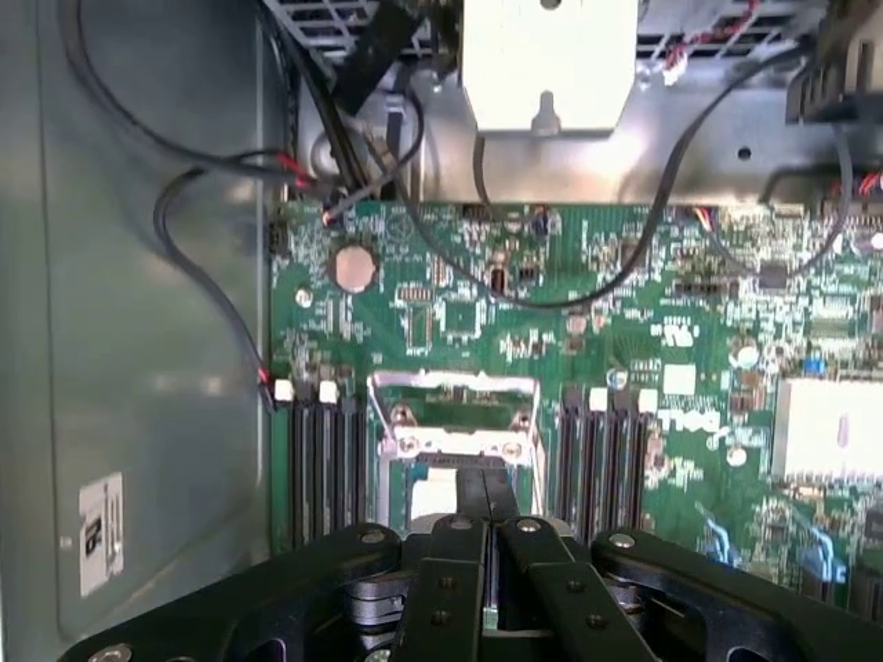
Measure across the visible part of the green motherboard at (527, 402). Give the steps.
Real size ≈ 21.8 cm
Edge pixels: (290, 401), (796, 405)
Size in pixels = √((796 - 290)² + (405 - 401)²) = 506 px
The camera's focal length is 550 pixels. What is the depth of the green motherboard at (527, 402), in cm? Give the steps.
Depth = focal length · real size / size in pixels = 550 · 21.8 / 506 = 23.7 cm
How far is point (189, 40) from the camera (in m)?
0.190
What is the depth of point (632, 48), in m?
0.151
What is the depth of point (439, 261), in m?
0.245
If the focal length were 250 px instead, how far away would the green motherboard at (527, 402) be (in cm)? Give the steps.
Depth = focal length · real size / size in pixels = 250 · 21.8 / 506 = 10.8 cm
